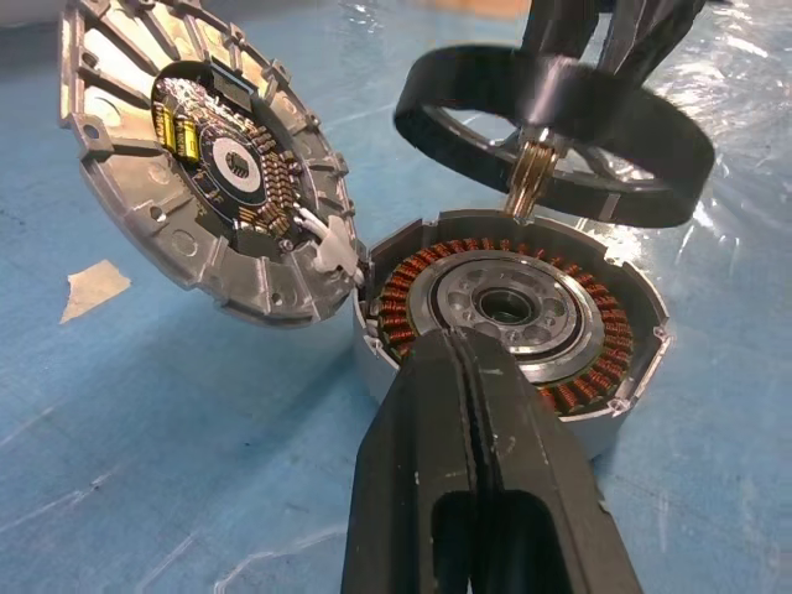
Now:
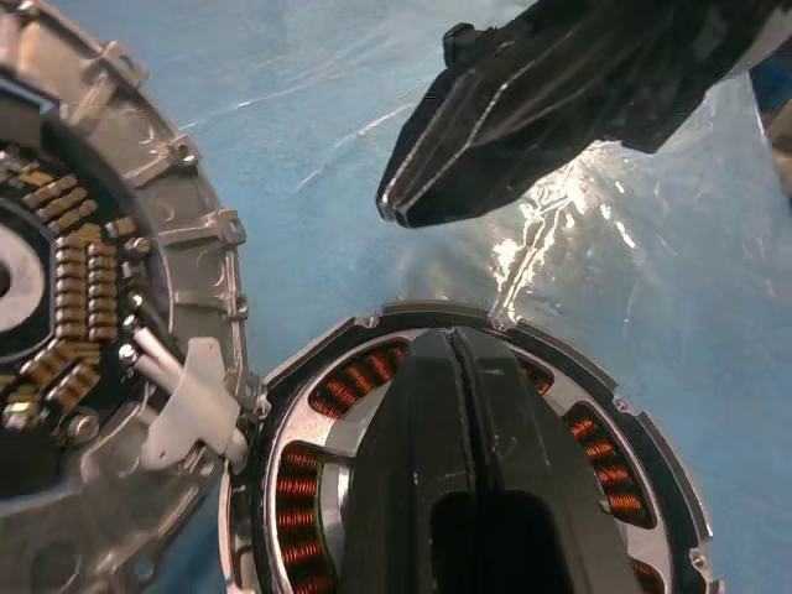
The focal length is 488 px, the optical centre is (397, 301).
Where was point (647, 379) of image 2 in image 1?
[696, 290]
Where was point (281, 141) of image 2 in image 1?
[390, 139]
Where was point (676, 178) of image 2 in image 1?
[739, 149]
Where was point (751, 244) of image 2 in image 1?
out of view
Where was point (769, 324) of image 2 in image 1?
out of view
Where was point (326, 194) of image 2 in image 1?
[427, 173]
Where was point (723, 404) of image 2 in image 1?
[765, 307]
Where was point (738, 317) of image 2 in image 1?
[789, 250]
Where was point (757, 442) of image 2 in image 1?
out of view
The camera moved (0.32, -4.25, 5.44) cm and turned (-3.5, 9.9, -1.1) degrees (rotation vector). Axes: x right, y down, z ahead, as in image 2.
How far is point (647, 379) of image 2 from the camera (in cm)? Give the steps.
In image 1: (696, 290)
Lens distortion: small
With the camera's turn undone = (696, 290) rotated by (3.5, -9.9, 1.1) degrees = (591, 267)
Shift in y = 267 - 379 = -112 px
Pixels from centre = 267 - 301 = -34 px
Depth = (focal length * move down - pixels from centre * move ahead) / shift = (488 * (-4.25) - (-34) * 5.44) / (-112) = (-2074 - (-184.96)) / (-112) = -1889.04 / (-112) = 16.9 cm
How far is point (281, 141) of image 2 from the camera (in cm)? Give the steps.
In image 1: (390, 139)
Lens distortion: small
With the camera's turn undone = (390, 139) rotated by (3.5, -9.9, 1.1) degrees = (307, 101)
Shift in y = 101 - 141 = -40 px
Pixels from centre = 101 - 301 = -200 px
Depth = (focal length * move down - pixels from centre * move ahead) / shift = (488 * (-4.25) - (-200) * 5.44) / (-40) = (-2074 - (-1088)) / (-40) = -986 / (-40) = 24.6 cm
